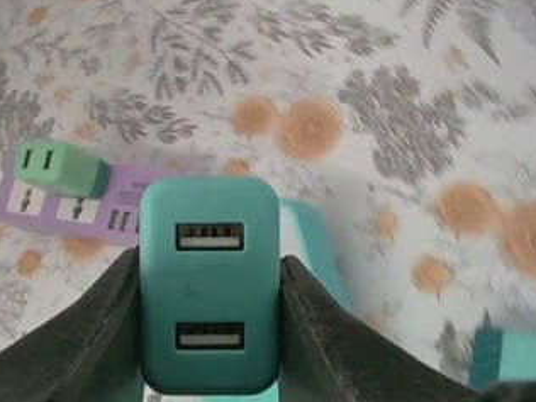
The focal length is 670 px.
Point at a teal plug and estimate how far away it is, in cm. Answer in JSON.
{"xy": [211, 243], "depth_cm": 12.5}
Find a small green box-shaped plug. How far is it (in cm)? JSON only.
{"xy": [60, 168], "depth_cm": 40.0}
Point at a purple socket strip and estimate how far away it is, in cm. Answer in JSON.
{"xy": [22, 206], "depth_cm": 46.9}
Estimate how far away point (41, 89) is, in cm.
54.5
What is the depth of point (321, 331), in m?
0.10
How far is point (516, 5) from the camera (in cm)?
37.3
